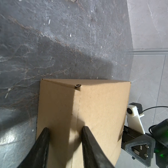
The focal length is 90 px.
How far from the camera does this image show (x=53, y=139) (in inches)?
3.34

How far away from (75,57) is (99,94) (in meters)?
0.068

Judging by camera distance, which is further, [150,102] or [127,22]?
[150,102]

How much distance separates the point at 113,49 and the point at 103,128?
0.232 m

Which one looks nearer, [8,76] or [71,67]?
[8,76]

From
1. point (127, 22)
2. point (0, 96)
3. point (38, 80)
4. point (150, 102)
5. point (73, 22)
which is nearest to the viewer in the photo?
point (0, 96)

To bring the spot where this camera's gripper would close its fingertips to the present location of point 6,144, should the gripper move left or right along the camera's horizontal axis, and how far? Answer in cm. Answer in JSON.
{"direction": "left", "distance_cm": 5.3}

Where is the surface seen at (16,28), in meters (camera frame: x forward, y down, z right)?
(0.069, -0.045, -0.057)

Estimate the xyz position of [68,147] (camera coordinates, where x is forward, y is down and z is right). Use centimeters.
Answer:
(7.7, 4.8, -1.3)

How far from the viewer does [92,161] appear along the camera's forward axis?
0.063 m

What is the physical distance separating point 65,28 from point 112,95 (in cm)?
11.8

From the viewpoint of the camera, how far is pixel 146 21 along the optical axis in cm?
51.4

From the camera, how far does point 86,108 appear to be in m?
0.092

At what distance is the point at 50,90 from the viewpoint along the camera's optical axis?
88 millimetres

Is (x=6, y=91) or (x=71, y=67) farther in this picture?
(x=71, y=67)

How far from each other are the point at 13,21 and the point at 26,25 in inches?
0.45

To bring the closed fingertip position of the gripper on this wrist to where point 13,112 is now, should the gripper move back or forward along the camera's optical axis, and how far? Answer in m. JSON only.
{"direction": "back", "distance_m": 0.017}

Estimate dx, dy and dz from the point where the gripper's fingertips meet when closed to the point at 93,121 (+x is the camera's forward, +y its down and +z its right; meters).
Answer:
(0.014, -0.009, 0.028)

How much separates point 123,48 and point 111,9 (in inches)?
7.28

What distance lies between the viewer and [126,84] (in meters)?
0.240

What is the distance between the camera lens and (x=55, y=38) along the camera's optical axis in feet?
0.351

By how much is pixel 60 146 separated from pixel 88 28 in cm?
16.7

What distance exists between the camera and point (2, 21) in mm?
59

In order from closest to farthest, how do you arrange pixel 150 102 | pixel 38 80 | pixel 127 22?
pixel 38 80, pixel 127 22, pixel 150 102

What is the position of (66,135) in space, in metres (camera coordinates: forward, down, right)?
(0.077, 0.039, -0.015)

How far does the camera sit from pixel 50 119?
0.087 metres

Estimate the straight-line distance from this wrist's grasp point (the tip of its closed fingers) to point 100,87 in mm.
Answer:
59
